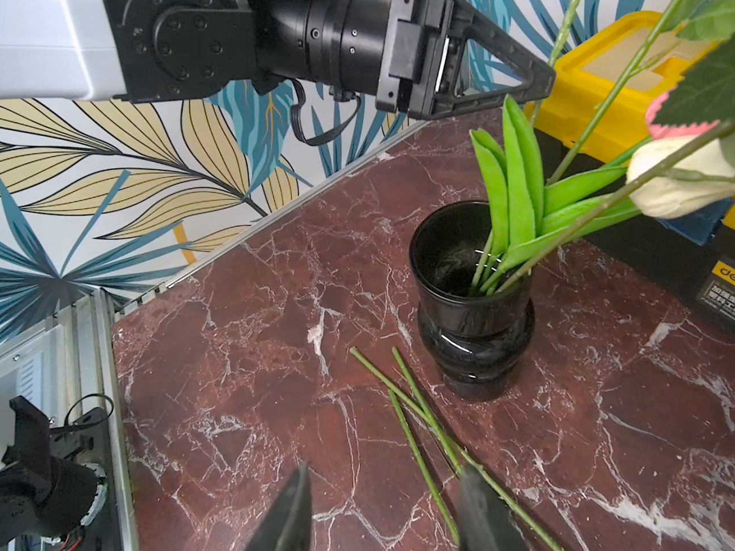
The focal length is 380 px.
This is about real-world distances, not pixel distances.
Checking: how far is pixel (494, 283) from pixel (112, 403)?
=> 48.8 centimetres.
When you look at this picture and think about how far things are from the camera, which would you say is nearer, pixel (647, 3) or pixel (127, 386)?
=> Pixel (647, 3).
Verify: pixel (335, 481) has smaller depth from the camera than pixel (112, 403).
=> Yes.
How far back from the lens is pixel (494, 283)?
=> 29.9 centimetres.
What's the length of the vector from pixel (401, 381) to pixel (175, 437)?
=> 27.3 centimetres.
